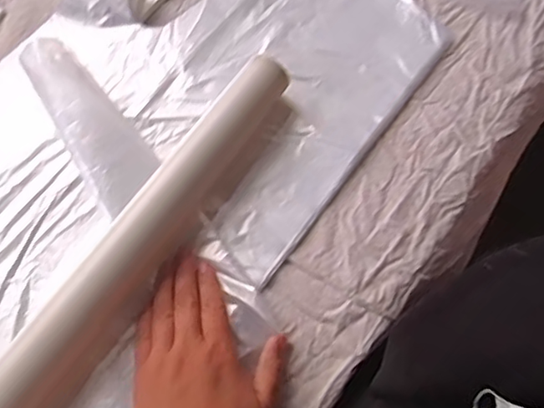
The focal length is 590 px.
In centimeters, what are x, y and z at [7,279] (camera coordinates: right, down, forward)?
(-19.4, 5.5, 42.5)

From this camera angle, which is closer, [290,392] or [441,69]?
[290,392]

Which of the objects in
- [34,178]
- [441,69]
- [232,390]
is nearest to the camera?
[232,390]

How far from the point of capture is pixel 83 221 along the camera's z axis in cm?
44.8

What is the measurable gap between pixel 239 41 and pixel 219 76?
1.63 inches

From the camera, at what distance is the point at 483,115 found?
0.50 meters

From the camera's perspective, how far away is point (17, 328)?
41.2 cm

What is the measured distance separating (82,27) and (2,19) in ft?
0.29

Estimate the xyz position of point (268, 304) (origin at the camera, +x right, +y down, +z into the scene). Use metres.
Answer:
(-0.003, 0.071, 0.428)

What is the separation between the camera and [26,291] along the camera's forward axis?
0.42 m

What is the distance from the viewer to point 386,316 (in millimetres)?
436

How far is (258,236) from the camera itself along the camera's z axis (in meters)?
0.45

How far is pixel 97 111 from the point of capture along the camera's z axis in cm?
46.1

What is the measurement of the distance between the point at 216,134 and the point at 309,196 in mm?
89

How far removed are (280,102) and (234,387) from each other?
0.23 m

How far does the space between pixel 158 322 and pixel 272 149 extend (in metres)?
0.17

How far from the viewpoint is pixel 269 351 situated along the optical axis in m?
0.40

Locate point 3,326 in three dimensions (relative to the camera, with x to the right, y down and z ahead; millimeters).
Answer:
(-190, 86, 412)

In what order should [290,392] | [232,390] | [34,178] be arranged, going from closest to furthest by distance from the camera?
[232,390] → [290,392] → [34,178]

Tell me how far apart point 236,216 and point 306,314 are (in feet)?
0.29

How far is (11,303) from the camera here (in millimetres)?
419

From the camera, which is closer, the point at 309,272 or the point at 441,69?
the point at 309,272

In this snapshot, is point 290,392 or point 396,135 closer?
point 290,392
